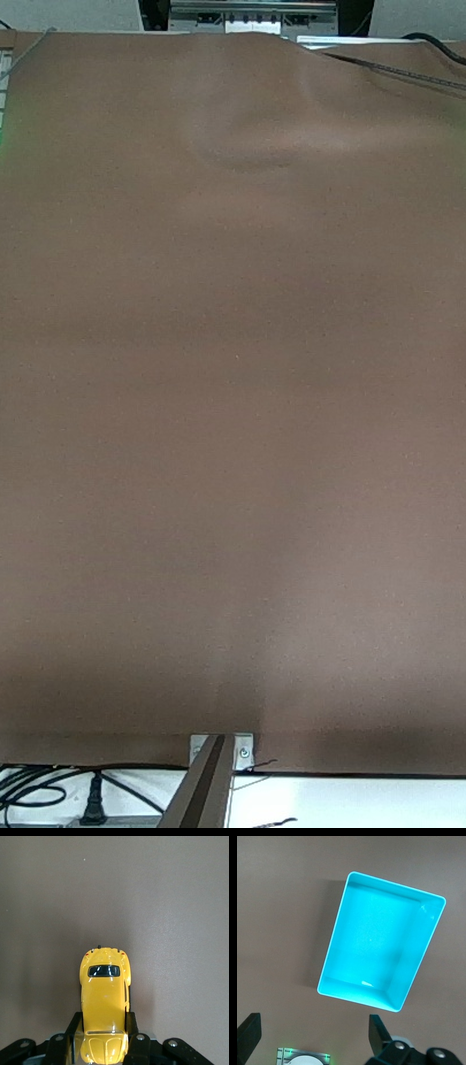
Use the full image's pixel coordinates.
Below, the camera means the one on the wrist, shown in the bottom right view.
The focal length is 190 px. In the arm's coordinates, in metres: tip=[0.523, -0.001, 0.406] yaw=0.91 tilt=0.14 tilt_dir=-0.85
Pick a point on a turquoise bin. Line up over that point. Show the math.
Turquoise bin: pixel (337, 938)
Where the gripper would land: (327, 937)
Gap right in the picture ~ 0.031 m
Gap up in the picture ~ -0.002 m
Picture right, in the arm's axes = (cos(yaw), sin(yaw)) = (cos(0.91), sin(0.91)) = (0.614, 0.790)
Picture up, in the arm's axes = (-sin(yaw), cos(yaw)) = (-0.790, 0.614)
Move = gap right * picture right + gap up * picture up = 0.031 * (0.614, 0.790) + (-0.002) * (-0.790, 0.614) = (0.021, 0.023) m
Goal = tip + move = (0.523, -0.001) + (0.021, 0.023) = (0.544, 0.022) m
Length of the move = sqrt(0.021**2 + 0.023**2) = 0.031 m
Lined up before the move (within 0.02 m)? 0.031 >= 0.02, so no
